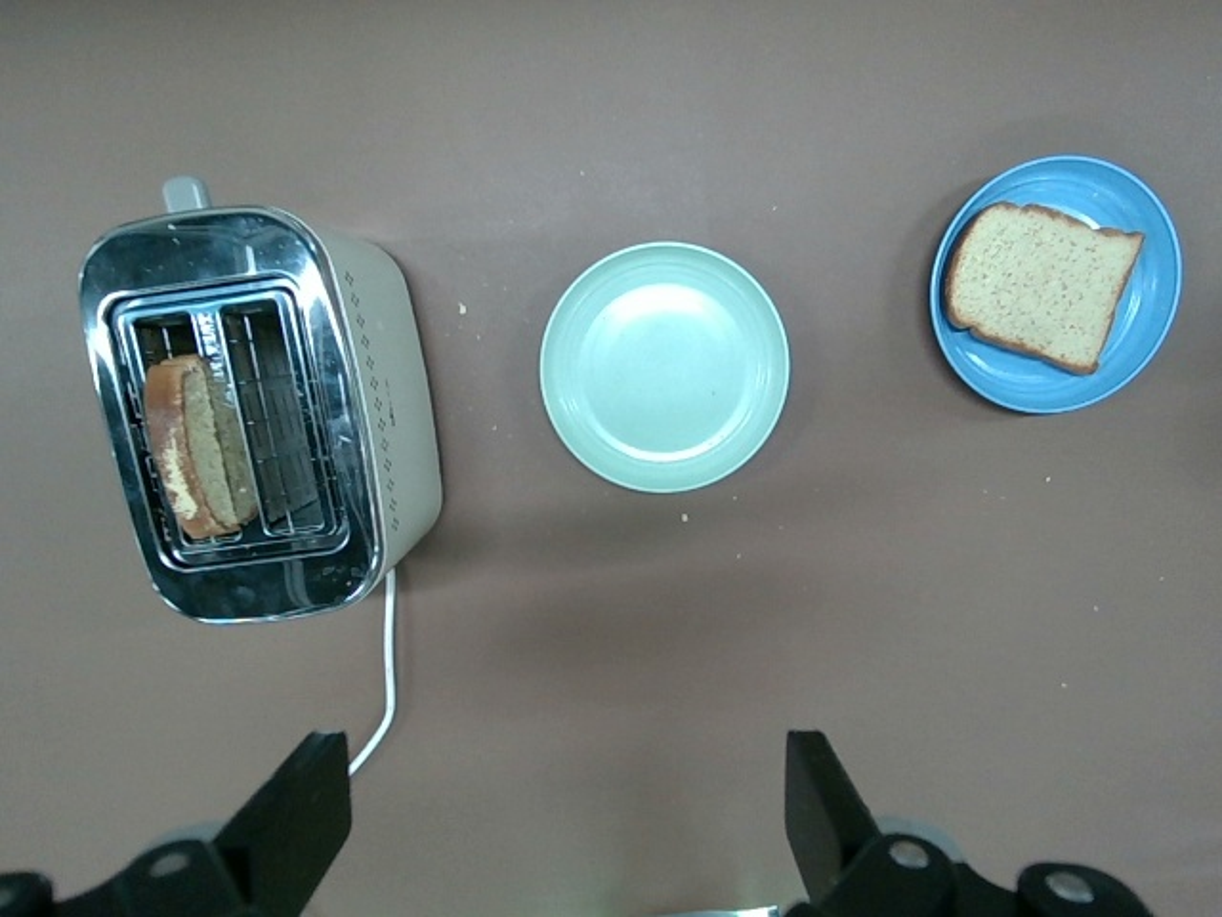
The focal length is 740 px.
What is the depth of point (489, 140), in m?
0.584
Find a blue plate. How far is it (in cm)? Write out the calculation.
Position in the image: (1150, 287)
Edges: (1055, 155), (1055, 413)
Size in pixels = 413 − 155 = 258 px
True size ≈ 20.1 cm
Depth = focal length × true size ÷ size in pixels = 740 × 20.1 ÷ 258 = 57.7 cm
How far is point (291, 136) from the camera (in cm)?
58.3
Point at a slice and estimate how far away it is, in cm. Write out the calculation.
Position in the image: (1041, 285)
Edges: (956, 250), (1118, 307)
Size in pixels = √((1118 − 956)² + (307 − 250)²) = 172 px
True size ≈ 13.8 cm
Depth = focal length × true size ÷ size in pixels = 740 × 13.8 ÷ 172 = 59.4 cm
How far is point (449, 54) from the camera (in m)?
0.572
